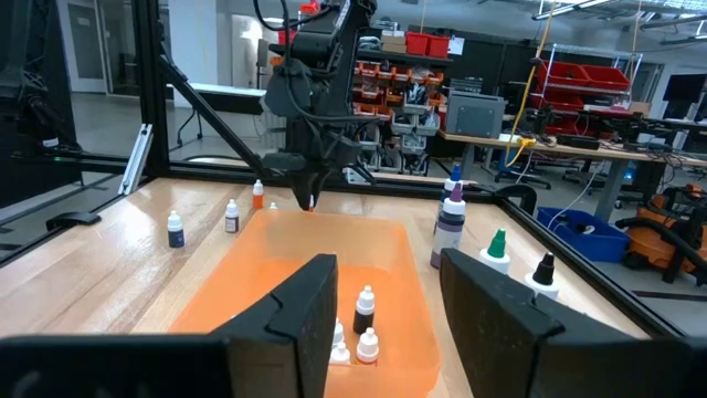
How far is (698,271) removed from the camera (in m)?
2.30

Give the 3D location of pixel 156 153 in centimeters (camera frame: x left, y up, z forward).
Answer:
(40.0, 9.4, 70.5)

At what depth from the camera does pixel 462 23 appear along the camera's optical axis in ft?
14.34

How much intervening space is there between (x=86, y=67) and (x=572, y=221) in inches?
219.44

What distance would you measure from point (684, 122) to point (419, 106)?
108.63 inches

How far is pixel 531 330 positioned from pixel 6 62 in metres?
0.94

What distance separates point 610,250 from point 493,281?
2.93 meters

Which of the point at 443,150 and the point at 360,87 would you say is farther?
the point at 443,150

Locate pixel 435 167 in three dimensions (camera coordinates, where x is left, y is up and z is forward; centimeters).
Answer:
(-70.7, 29.1, 315.9)

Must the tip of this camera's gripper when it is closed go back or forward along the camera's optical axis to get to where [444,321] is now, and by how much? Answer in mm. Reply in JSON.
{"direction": "forward", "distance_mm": 278}

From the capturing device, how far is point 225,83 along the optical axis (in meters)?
4.75

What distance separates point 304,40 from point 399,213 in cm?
34.2

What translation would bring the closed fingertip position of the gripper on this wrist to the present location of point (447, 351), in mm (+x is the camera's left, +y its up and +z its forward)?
(-79, -128, 235)

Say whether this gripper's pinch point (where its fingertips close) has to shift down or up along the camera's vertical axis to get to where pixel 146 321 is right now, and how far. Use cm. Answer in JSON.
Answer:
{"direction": "down", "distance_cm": 9.7}

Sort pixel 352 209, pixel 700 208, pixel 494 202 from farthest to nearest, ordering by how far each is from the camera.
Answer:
pixel 700 208 > pixel 494 202 > pixel 352 209

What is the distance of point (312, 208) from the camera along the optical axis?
601 millimetres

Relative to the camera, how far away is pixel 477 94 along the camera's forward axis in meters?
2.17

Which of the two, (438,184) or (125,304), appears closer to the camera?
(125,304)

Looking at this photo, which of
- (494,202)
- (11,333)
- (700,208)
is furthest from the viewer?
(700,208)

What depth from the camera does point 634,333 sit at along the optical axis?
39.2 cm

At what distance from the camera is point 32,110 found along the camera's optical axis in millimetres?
683

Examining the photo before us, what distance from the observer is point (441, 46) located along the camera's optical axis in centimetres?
210.8

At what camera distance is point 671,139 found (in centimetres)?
313.0

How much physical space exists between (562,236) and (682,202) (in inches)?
27.74

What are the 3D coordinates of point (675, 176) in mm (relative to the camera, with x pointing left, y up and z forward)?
(-2980, 224, 3277)

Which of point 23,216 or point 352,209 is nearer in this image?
point 352,209

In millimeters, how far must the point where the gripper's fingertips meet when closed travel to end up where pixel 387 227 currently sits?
350
